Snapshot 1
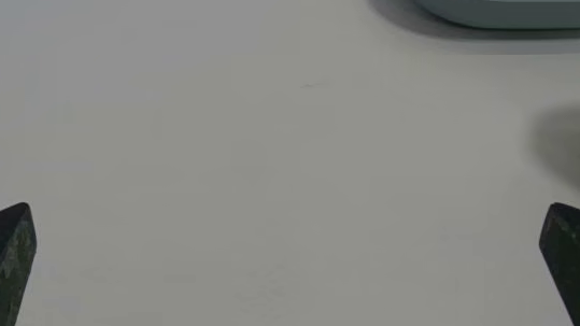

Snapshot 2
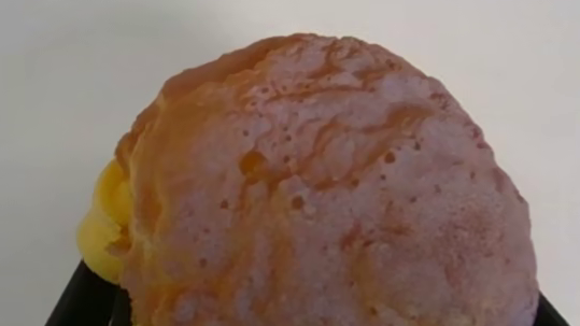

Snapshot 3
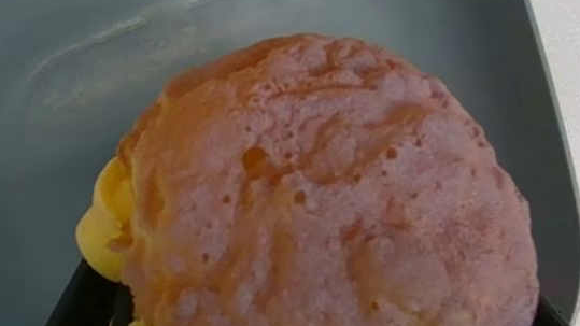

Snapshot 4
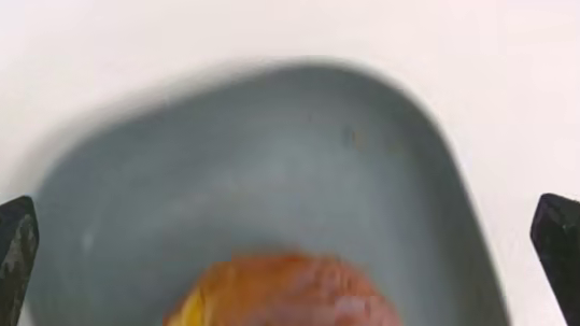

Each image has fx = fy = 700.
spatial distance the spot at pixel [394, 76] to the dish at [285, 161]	4.8 cm
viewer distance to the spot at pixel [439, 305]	22.6 cm
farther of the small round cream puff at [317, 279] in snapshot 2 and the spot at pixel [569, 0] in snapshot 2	the spot at pixel [569, 0] in snapshot 2
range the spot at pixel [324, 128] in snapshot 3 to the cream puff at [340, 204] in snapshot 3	1.2 cm
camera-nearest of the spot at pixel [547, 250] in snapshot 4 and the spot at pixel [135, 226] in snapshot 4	the spot at pixel [547, 250] in snapshot 4
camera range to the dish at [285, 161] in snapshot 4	23.2 cm
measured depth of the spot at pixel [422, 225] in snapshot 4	22.7 cm
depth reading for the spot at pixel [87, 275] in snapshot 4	21.8 cm
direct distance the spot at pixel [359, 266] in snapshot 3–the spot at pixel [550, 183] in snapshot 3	8.2 cm
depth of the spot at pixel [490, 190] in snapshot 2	9.7 cm
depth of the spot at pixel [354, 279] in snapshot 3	8.8 cm
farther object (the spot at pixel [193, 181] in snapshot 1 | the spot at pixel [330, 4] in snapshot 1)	the spot at pixel [330, 4] in snapshot 1
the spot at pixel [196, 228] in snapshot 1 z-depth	24.5 cm
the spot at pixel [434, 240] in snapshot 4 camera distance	22.5 cm
